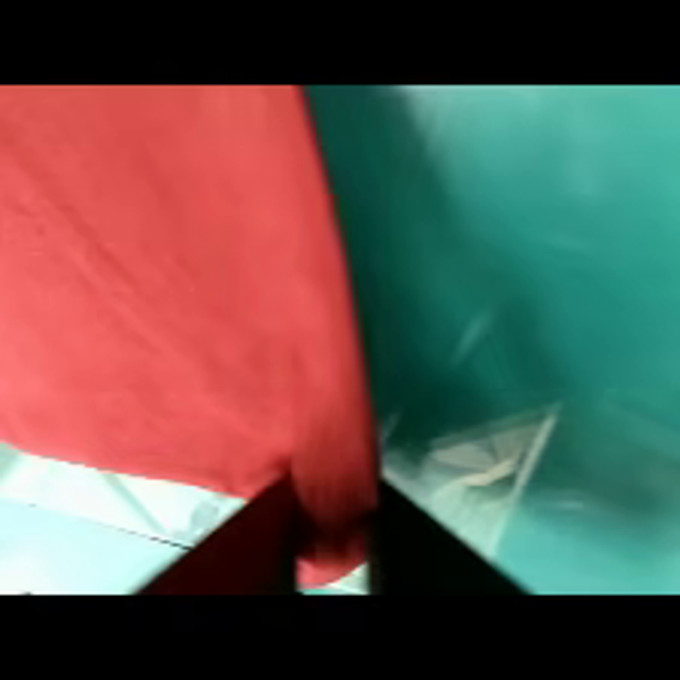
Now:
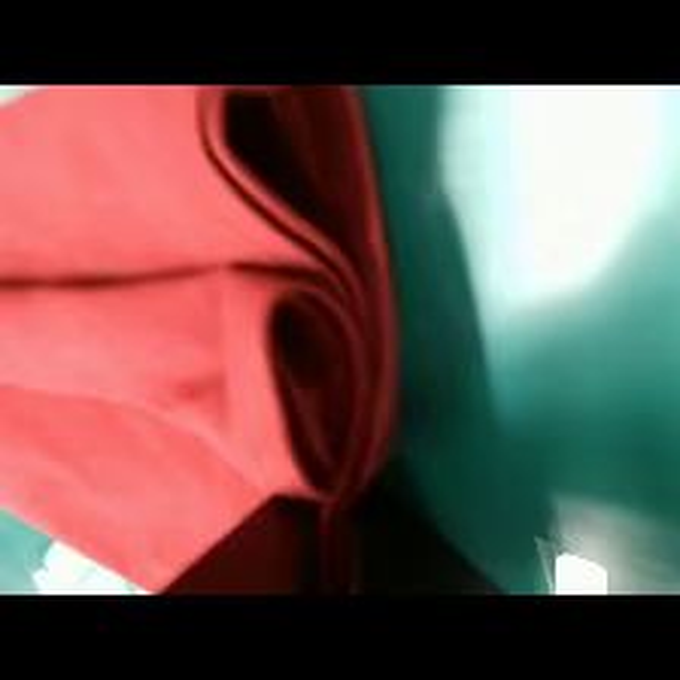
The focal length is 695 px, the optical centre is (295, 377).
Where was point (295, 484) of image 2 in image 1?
moved
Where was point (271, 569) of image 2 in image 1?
on the gripper
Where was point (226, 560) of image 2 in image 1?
on the gripper
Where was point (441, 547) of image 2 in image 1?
on the gripper
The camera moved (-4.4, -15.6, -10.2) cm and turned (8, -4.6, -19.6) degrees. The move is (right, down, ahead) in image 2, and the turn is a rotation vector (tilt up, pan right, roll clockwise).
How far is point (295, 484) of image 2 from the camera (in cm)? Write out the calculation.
Same point in image 1: it moved, so can't triangulate
Depth by eye ≈ 14.4 cm
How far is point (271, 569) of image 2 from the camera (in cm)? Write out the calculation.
Same point in image 1: it moves with the camera, so can't triangulate
Depth by eye ≈ 11.3 cm
